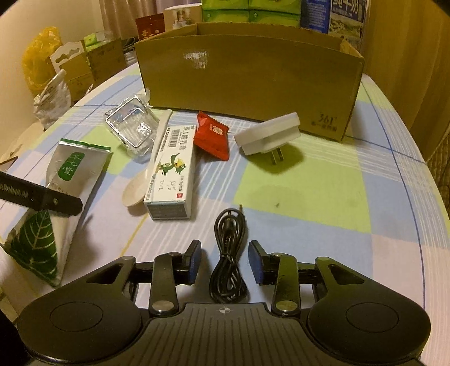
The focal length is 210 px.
width (the white plug adapter @ (270,134)) (centimetres)	3
real distance the brown cardboard box @ (247,82) to the white medicine box @ (171,174) (centimetres)	16
closest between the white plug adapter @ (270,134) and the red sachet @ (212,135)	white plug adapter
the white plug adapter @ (270,134)–the red sachet @ (212,135) distance (centimetres)	7
greater camera distance (the white medicine box @ (171,174), the brown cardboard box @ (247,82))	brown cardboard box
